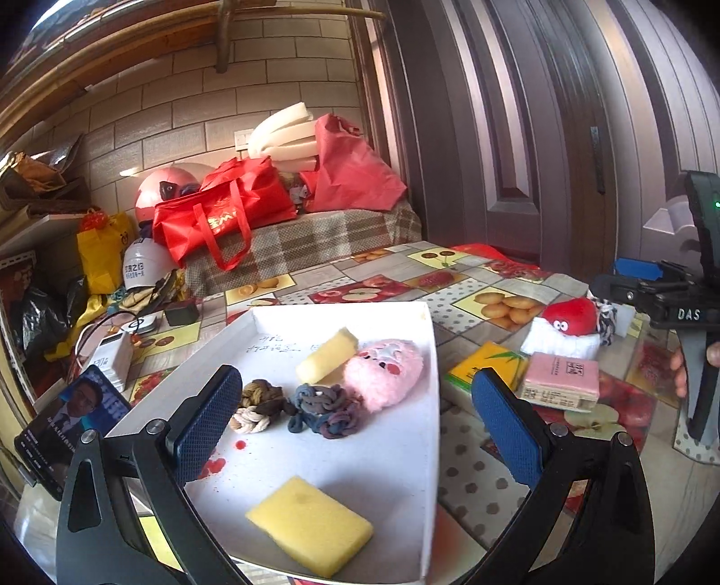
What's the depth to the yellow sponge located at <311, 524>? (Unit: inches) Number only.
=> 4.1
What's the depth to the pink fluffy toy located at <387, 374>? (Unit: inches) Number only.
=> 8.3
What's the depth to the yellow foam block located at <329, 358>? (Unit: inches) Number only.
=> 9.0
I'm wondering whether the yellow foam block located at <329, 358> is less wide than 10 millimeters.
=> no
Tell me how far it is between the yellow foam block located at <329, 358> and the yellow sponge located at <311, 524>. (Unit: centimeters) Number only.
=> 14.1
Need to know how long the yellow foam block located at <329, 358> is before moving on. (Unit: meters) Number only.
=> 0.062
